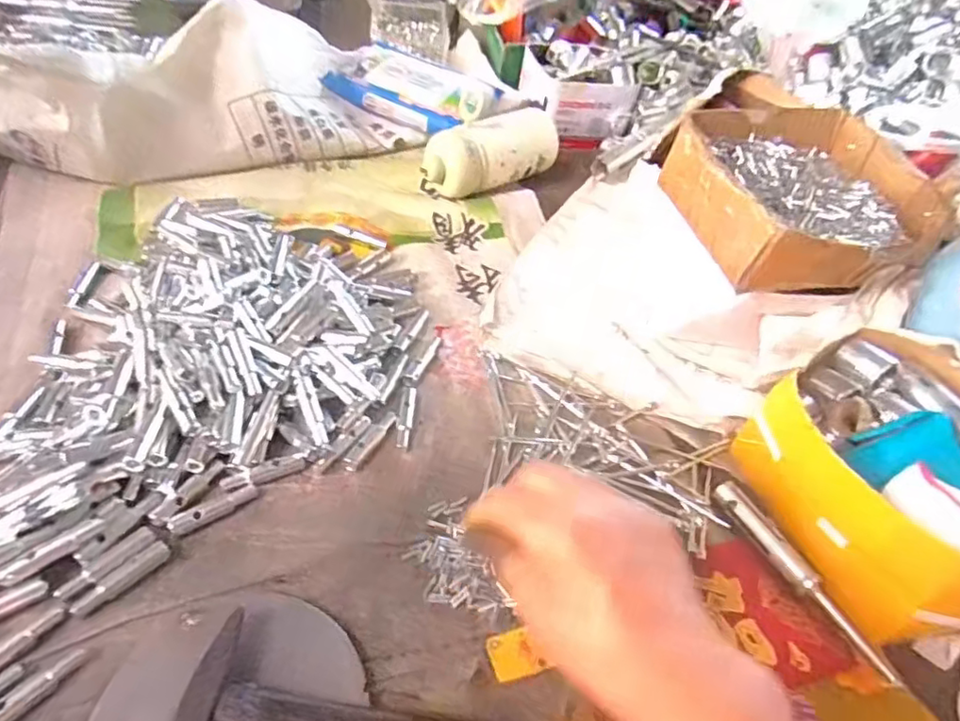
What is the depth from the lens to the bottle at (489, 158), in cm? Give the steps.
Edges: (421, 172), (558, 135)
Real span across the line of sight ~ 14.9 cm
Span in pixels = sqrt((558 - 421)**2 + (172 - 135)**2) = 142 px
Focal length ~ 600 px
Depth = focal length * real span / span in pixels = 600 * 14.9 / 142 = 63.0 cm
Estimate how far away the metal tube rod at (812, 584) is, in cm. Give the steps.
Edges: (719, 484), (898, 687)
Real span across the line of sight ~ 17.0 cm
Span in pixels = sqrt((898 - 719)**2 + (687 - 484)**2) = 271 px
Depth = focal length * real span / span in pixels = 600 * 17.0 / 271 = 37.6 cm
